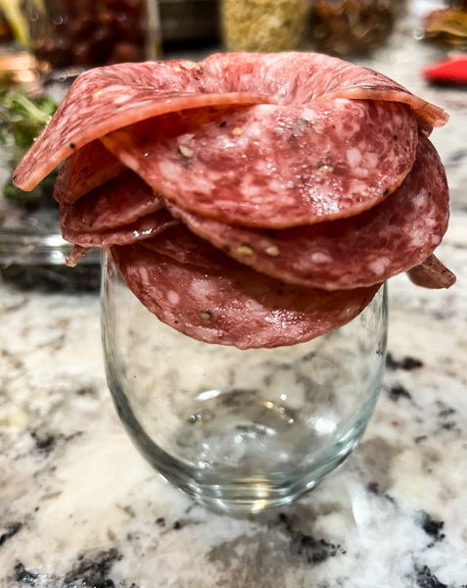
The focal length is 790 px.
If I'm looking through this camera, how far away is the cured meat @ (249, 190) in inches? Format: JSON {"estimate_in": 8.0}
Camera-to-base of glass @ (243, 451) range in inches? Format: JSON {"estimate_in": 11.4}
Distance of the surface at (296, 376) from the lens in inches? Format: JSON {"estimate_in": 11.6}
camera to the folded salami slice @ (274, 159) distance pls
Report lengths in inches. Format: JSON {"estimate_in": 8.2}
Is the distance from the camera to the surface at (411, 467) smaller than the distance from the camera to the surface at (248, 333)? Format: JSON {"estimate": false}
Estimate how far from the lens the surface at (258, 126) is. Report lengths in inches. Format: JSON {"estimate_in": 8.3}
